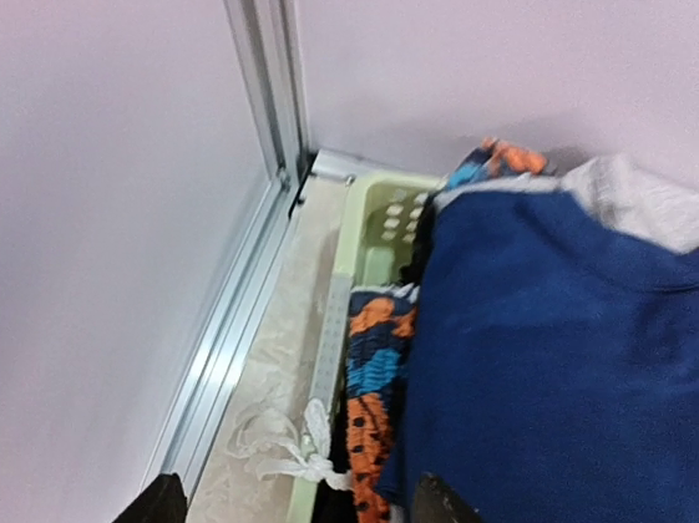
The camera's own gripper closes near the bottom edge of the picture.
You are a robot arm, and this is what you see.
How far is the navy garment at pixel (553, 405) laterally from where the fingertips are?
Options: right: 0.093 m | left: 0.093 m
right: 0.093 m
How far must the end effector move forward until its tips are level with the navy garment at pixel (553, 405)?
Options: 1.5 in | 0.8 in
1.5 in
